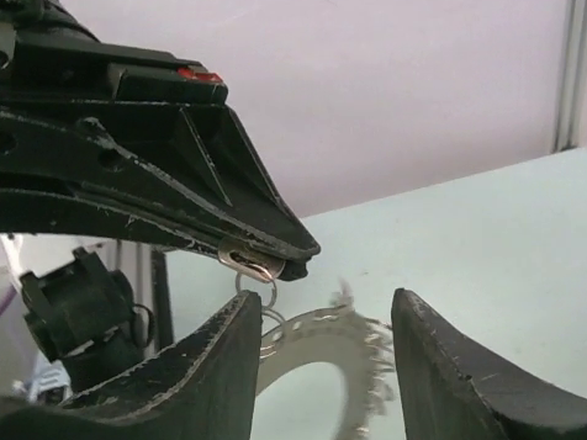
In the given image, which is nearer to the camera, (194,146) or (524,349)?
(194,146)

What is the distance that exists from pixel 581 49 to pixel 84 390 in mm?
852

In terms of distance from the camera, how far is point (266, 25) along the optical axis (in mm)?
732

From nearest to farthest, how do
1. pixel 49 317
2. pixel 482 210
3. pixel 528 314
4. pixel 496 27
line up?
pixel 49 317
pixel 528 314
pixel 482 210
pixel 496 27

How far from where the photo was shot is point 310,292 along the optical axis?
642mm

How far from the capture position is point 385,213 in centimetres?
77.3

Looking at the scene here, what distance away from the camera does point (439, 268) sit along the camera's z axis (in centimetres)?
64.3

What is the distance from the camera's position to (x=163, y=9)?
2.281 ft

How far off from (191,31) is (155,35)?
46mm

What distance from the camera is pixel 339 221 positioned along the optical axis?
0.78m

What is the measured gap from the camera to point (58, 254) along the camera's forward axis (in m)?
0.48

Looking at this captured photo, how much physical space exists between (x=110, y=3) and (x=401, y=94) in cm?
42.6

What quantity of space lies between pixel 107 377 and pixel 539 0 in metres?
0.80

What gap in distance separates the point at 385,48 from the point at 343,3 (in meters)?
0.09

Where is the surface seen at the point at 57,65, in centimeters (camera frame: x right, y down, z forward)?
(-8.4, -5.5, 19.6)

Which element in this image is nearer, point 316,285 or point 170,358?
point 170,358

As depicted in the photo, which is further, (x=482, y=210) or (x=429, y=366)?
(x=482, y=210)

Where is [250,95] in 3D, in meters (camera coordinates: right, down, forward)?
(-0.059, -0.177, 0.770)

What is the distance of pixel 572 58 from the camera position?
2.745ft

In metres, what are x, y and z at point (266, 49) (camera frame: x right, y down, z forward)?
(-0.035, -0.235, 0.747)

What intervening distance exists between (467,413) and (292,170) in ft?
2.56

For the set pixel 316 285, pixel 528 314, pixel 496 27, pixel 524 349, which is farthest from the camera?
pixel 496 27

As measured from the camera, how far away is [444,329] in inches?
4.23
